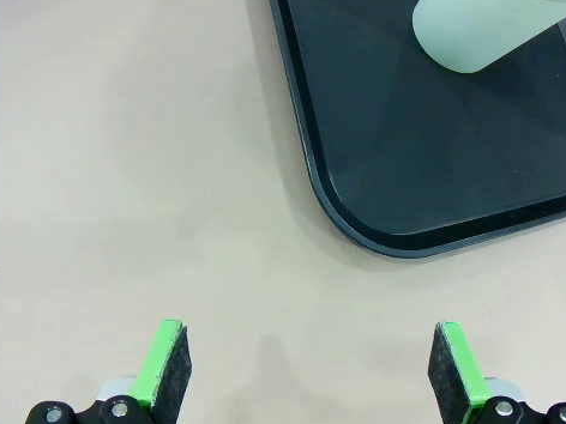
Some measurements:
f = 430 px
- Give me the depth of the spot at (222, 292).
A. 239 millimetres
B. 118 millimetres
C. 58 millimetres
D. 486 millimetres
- A
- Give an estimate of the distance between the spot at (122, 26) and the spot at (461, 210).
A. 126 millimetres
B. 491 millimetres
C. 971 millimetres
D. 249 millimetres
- D
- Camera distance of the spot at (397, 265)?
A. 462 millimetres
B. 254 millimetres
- B
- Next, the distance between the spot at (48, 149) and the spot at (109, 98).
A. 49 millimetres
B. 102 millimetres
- A
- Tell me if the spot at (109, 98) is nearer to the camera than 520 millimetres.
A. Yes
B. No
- A
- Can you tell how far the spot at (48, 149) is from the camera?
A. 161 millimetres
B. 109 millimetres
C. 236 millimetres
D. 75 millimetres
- C
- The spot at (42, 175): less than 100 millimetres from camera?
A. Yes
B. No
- B
